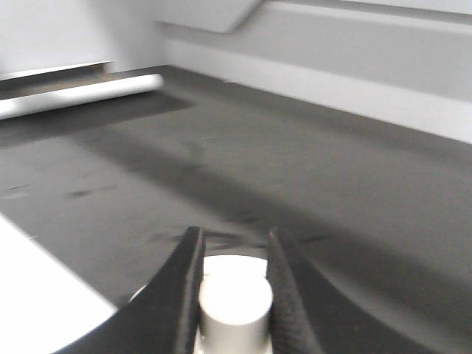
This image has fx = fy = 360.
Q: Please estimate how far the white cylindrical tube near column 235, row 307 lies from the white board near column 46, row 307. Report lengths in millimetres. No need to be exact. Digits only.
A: 261
